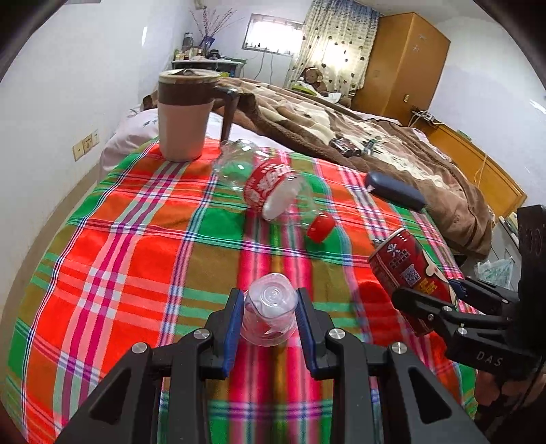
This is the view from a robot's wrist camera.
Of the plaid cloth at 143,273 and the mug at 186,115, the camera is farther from the mug.
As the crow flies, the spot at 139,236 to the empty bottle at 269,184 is 13.1 centimetres.
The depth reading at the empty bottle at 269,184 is 18.9 centimetres.
